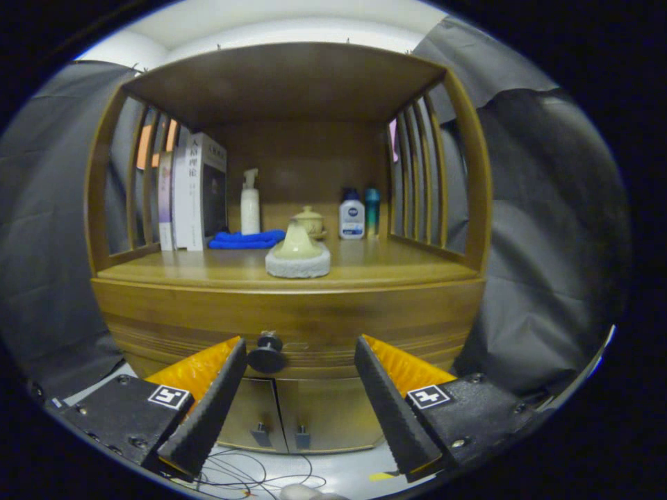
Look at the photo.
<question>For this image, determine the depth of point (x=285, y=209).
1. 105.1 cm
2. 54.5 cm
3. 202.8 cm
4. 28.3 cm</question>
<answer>2</answer>
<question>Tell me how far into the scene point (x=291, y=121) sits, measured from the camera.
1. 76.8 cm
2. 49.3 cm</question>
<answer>2</answer>
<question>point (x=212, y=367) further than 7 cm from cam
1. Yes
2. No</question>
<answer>1</answer>
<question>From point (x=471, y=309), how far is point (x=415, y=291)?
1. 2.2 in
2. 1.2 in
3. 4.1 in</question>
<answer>3</answer>
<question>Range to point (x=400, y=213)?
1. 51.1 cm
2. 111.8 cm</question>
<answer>1</answer>
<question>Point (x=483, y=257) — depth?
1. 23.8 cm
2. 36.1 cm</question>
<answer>1</answer>
